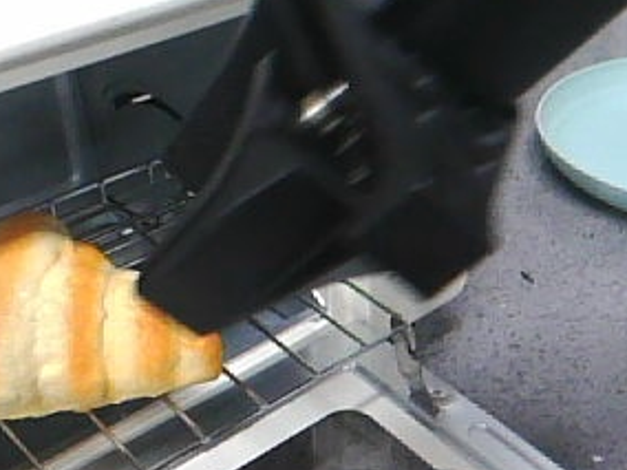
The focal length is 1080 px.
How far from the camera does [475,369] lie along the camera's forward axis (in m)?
0.483

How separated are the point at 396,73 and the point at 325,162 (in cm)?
2.7

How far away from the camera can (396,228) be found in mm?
230

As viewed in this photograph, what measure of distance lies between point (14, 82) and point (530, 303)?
0.288m

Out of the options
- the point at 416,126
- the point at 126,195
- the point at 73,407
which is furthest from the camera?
the point at 126,195

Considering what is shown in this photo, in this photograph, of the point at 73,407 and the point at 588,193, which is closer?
the point at 73,407

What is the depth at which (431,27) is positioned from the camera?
22.0 centimetres

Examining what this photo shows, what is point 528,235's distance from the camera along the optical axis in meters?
0.575

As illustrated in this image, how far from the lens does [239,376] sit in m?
0.432

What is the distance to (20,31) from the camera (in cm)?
31.3

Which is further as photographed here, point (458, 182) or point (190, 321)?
point (190, 321)

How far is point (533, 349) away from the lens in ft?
1.615

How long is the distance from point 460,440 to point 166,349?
0.115 meters

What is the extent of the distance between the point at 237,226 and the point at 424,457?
0.180m

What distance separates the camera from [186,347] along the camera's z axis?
1.198 ft

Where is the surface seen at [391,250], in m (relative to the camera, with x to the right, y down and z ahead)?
(0.017, 0.003, 0.236)

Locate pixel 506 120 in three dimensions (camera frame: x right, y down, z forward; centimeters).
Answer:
(4.5, -2.7, 24.7)

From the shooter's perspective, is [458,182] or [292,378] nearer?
[458,182]

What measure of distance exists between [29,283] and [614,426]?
0.796 feet

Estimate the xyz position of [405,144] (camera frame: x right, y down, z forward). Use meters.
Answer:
(0.018, -0.018, 0.214)

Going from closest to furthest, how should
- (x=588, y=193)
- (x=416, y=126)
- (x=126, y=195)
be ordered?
1. (x=416, y=126)
2. (x=126, y=195)
3. (x=588, y=193)

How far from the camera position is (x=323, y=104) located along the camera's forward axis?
228 mm

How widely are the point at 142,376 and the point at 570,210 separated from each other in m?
0.308
